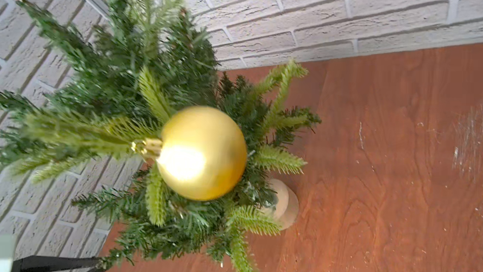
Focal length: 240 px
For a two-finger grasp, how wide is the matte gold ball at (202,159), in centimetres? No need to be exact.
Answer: 5 centimetres.
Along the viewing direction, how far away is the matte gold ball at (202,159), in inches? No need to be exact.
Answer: 6 inches.
